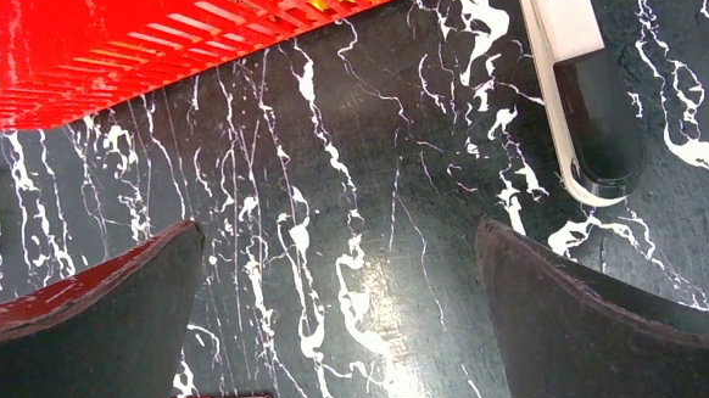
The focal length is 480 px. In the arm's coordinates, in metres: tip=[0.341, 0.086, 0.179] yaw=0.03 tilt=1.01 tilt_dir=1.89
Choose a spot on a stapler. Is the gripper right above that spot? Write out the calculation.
Stapler: at (579, 71)
Where the gripper would land: (455, 220)
Offset right in the image: about 0.072 m
Offset up in the image: about 0.070 m
Image right, in the arm's axes = (cos(yaw), sin(yaw)) = (cos(0.03), sin(0.03)) = (1.000, 0.030)
Image up, in the arm's axes = (-sin(yaw), cos(yaw)) = (-0.030, 1.000)
Move = offset right * image right + offset up * image up = 0.072 * (1.000, 0.030) + 0.070 * (-0.030, 1.000) = (0.070, 0.072) m
Target = tip + move = (0.341, 0.086) + (0.070, 0.072) = (0.411, 0.158) m
Distance to move = sqrt(0.070^2 + 0.072^2) = 0.100 m
Lined up (within 0.02 m)? 0.100 >= 0.02, so no
